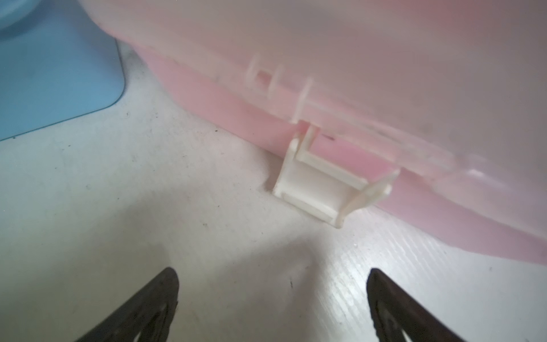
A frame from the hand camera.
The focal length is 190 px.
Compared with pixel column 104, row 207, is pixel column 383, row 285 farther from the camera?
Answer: No.
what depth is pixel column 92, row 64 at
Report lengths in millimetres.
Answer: Approximately 112 millimetres.
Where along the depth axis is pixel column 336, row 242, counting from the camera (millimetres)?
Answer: Close to 129 millimetres.
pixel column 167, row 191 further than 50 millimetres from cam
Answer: Yes.
